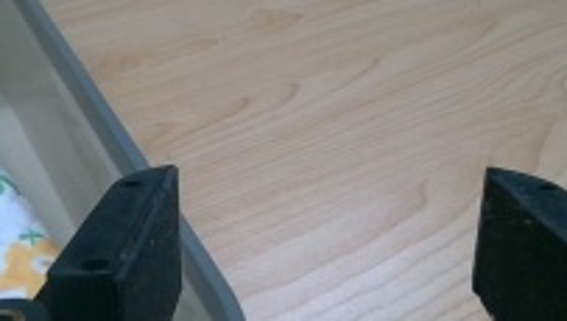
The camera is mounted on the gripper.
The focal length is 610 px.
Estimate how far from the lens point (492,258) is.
97 mm.

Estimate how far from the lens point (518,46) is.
423 mm.

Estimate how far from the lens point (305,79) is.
363 mm.

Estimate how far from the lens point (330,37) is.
398 mm.

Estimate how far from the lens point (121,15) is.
384 mm.

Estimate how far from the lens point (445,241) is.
290 mm.

